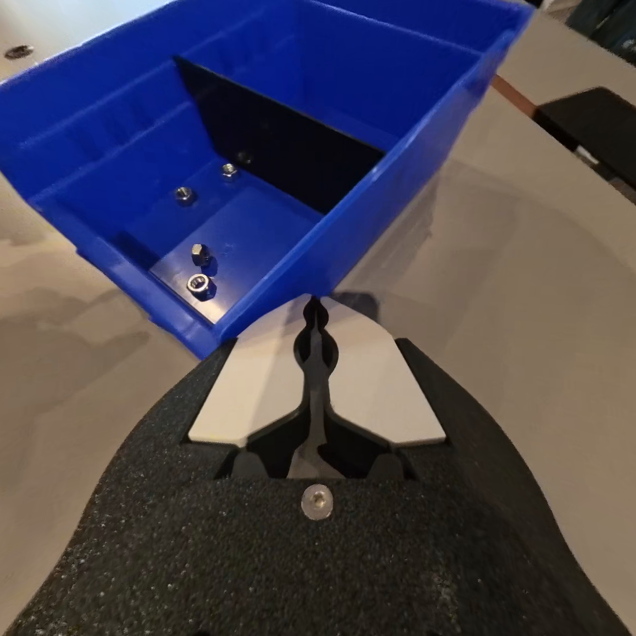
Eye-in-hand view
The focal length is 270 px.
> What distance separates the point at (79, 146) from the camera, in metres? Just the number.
0.184
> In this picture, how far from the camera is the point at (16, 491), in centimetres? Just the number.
15.9
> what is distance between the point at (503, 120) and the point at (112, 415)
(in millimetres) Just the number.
452
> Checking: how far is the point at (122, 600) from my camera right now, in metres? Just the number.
0.038
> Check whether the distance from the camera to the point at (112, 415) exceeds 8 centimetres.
Yes
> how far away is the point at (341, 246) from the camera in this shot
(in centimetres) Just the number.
14.6
